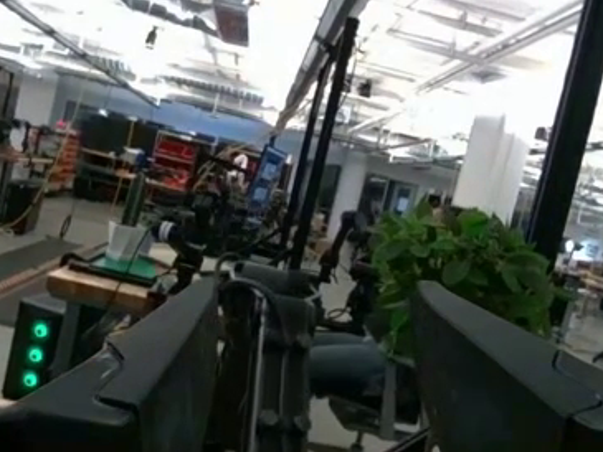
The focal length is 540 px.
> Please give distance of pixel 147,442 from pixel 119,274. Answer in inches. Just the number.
75.6
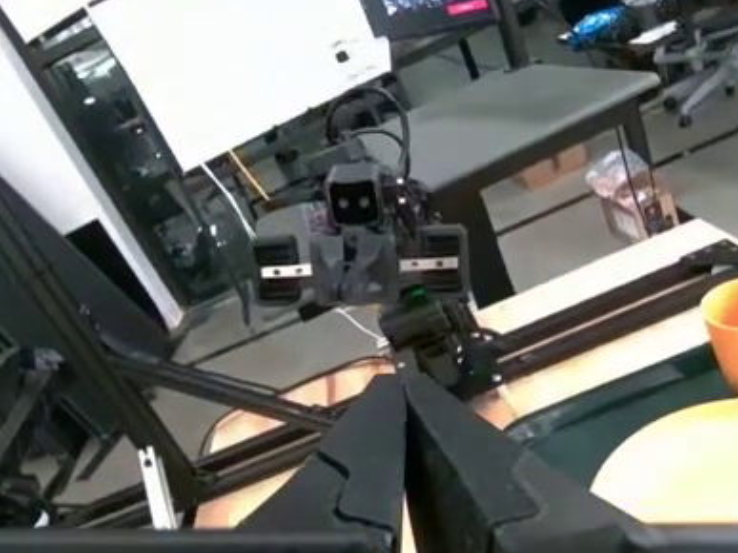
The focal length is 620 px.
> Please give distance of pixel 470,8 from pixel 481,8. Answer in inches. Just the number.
1.2
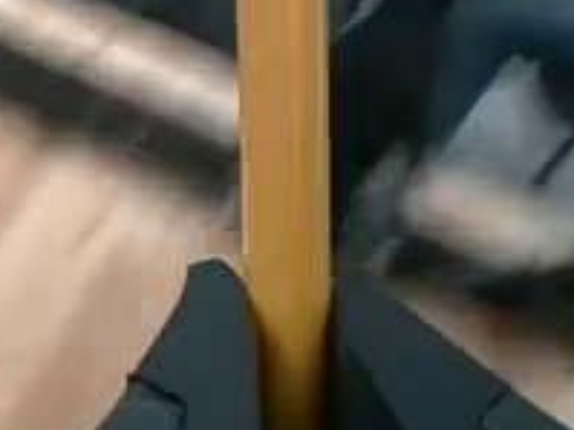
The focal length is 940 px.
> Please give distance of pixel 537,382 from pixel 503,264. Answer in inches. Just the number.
3.6
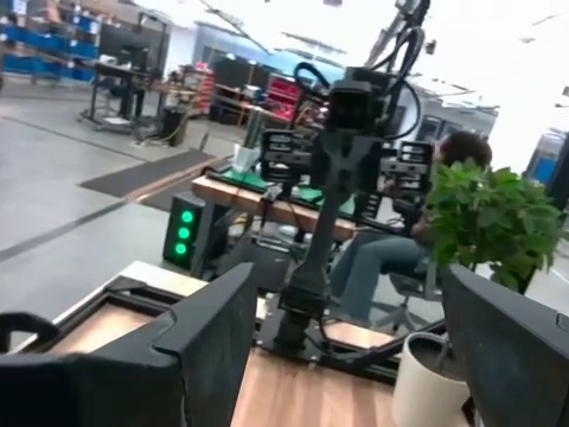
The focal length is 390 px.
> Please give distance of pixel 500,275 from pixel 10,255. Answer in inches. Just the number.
106.5
